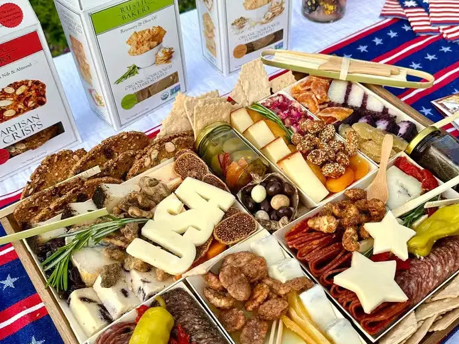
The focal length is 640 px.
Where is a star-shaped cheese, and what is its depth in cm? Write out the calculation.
Location: (371, 282)
Edges: (345, 270), (407, 298)
Span in pixels = √((407 - 345)² + (298 - 270)²) = 68 px
Real span ≈ 4.9 cm
Depth = focal length × real span / span in pixels = 640 × 4.9 / 68 = 46.1 cm
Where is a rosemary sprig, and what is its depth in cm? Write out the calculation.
Location: (77, 244)
Edges: (46, 282), (144, 218)
Span in pixels = √((144 - 46)² + (282 - 218)²) = 117 px
Real span ≈ 8.8 cm
Depth = focal length × real span / span in pixels = 640 × 8.8 / 117 = 48.1 cm
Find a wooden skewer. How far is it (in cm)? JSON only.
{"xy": [453, 181], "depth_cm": 51.5}
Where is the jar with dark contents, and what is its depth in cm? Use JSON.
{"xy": [443, 154], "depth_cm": 54.5}
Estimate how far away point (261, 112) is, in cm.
60.0
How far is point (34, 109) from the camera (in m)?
0.55
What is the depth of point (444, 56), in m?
0.72
